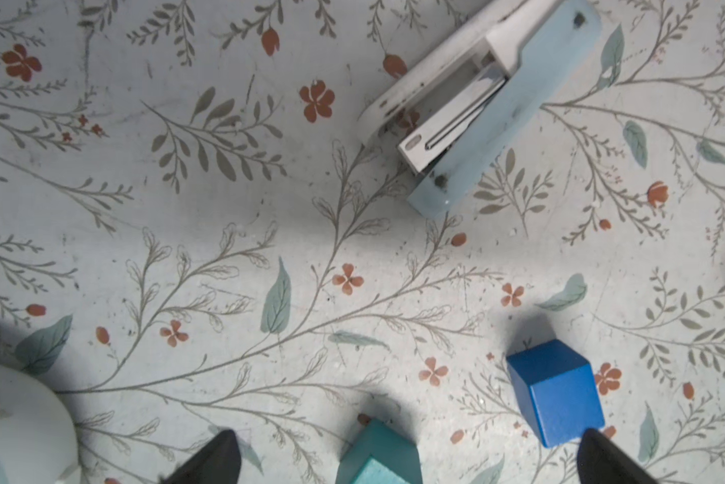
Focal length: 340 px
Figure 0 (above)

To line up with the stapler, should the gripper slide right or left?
right
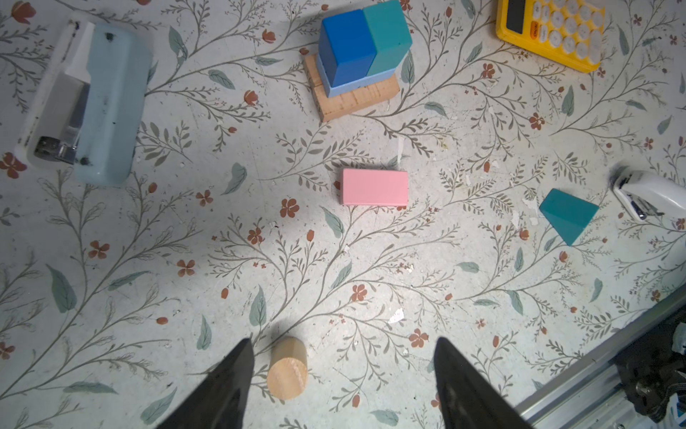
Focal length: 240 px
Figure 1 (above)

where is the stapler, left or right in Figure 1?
left
